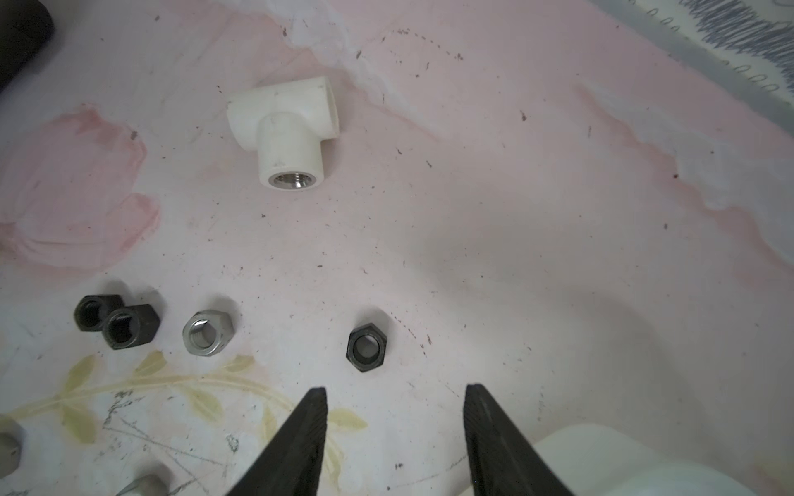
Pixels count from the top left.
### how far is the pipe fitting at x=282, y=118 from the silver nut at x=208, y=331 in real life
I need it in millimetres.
139

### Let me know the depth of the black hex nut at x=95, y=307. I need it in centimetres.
18.3

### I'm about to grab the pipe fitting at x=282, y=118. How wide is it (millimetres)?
66

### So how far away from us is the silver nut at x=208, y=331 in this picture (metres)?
0.185

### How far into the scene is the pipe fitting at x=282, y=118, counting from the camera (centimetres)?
17.4

